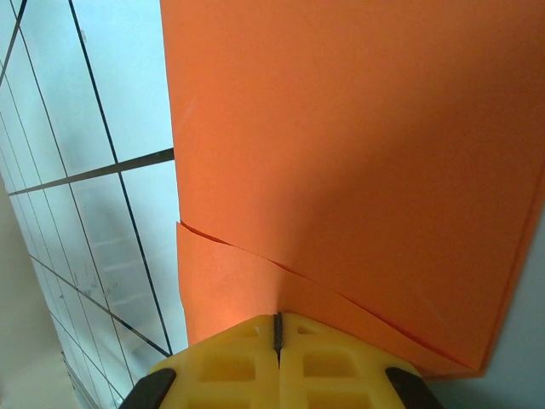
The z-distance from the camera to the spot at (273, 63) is 7.2 centimetres.
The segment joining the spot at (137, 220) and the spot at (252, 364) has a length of 10.5 centimetres.
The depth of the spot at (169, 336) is 16.7 centimetres.
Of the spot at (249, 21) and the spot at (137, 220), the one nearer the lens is the spot at (249, 21).
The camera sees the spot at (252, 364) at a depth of 7.1 centimetres.
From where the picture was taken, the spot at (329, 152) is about 6.9 centimetres away.
